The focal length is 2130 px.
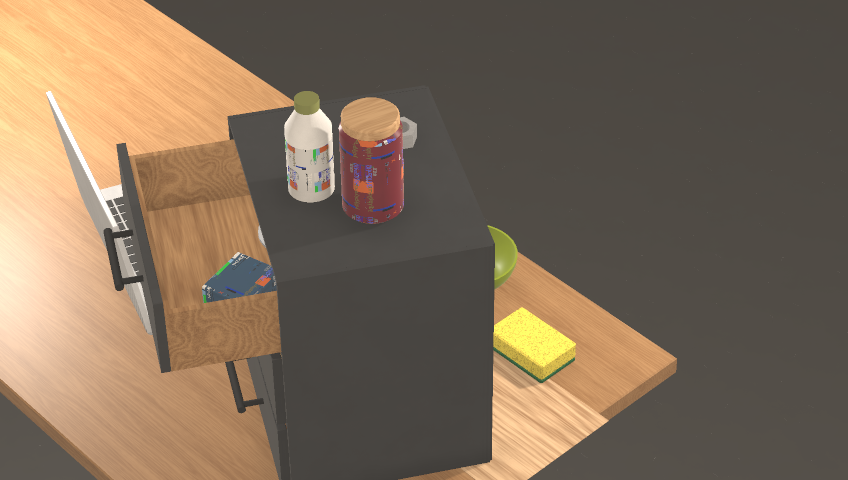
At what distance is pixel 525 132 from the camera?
4.669 meters

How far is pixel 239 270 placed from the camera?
262.0 centimetres

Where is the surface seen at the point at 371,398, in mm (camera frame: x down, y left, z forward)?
(195, 65, 2625)

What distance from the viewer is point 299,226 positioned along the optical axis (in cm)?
254.4

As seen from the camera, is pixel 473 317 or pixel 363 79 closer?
pixel 473 317

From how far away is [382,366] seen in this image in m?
2.594

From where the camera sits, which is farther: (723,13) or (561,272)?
(723,13)

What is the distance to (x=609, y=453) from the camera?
3929 mm

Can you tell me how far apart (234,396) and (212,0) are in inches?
96.74

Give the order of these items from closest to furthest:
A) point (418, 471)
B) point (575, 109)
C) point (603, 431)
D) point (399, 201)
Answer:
point (399, 201), point (418, 471), point (603, 431), point (575, 109)

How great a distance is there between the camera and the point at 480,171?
14.981ft

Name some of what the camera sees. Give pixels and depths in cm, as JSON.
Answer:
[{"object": "box", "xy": [239, 279], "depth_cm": 260.7}, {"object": "sponge", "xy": [533, 345], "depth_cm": 287.1}]

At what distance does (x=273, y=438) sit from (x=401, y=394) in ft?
0.613

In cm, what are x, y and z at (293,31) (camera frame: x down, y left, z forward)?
(-48.7, 30.5, 497.1)

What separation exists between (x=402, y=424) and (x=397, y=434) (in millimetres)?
17

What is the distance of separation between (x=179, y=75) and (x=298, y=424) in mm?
954

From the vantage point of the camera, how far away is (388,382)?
2614 millimetres

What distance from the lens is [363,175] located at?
2.491 meters
